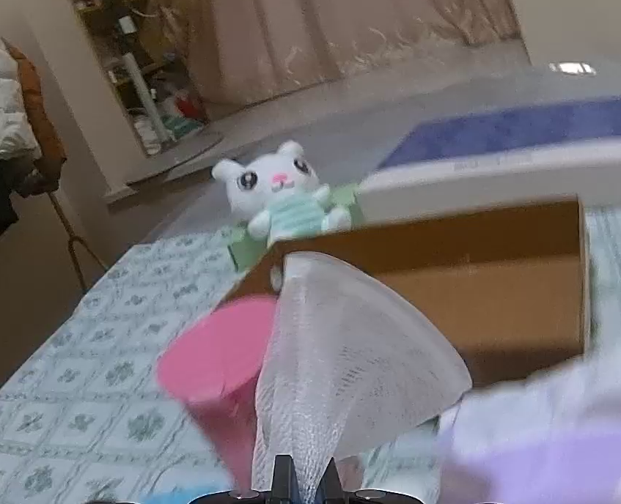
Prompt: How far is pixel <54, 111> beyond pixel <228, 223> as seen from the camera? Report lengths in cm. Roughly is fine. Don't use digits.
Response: seventy-nine centimetres

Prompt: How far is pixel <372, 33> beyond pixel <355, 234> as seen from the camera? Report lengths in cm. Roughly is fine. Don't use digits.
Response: one hundred fifty-one centimetres

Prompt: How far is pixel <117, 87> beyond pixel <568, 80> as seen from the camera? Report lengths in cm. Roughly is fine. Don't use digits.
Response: ninety-seven centimetres

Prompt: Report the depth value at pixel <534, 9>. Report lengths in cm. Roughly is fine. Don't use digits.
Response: one hundred twenty-one centimetres

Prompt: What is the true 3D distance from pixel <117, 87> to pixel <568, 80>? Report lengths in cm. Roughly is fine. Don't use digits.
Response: one hundred sixty-four centimetres

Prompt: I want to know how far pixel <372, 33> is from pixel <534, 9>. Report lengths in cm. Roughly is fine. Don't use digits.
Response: ninety-six centimetres

